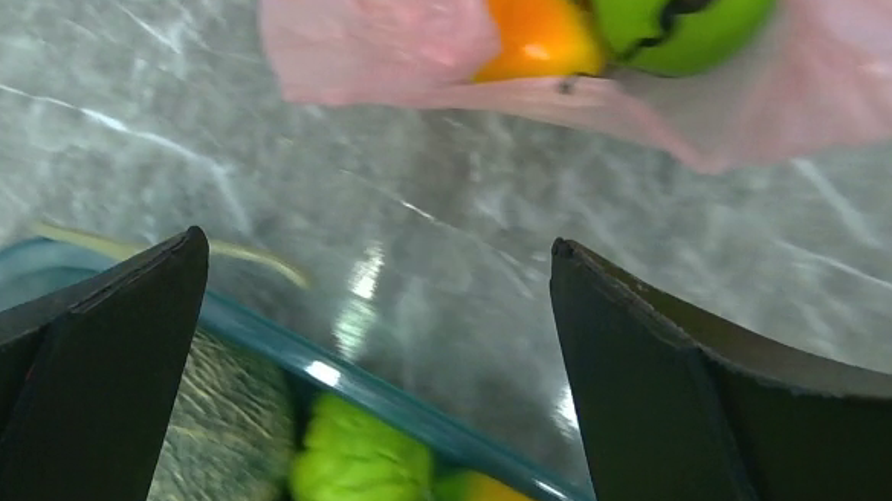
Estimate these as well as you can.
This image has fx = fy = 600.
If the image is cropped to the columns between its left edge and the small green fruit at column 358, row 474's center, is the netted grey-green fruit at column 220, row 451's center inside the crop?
yes
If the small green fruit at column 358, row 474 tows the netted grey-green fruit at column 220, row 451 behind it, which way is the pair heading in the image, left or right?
right
